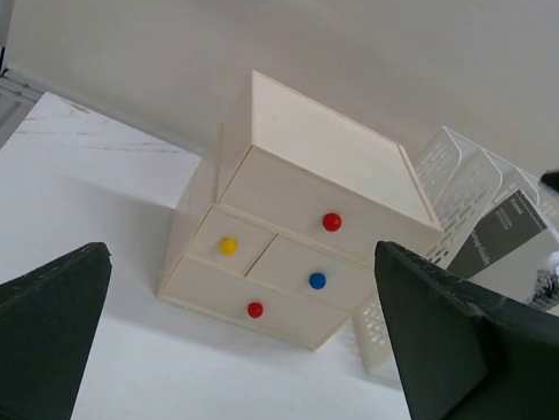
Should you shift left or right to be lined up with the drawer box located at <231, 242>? left
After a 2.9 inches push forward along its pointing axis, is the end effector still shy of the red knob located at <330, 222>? yes
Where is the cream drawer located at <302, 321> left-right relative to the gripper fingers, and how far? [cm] 6.4 centimeters to the right
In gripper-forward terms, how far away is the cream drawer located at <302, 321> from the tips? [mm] 155 millimeters
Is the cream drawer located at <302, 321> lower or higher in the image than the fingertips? lower
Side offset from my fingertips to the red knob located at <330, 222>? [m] 0.080 meters to the right
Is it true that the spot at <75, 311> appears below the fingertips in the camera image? yes
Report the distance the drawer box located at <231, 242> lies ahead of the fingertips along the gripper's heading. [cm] 18.0 centimeters
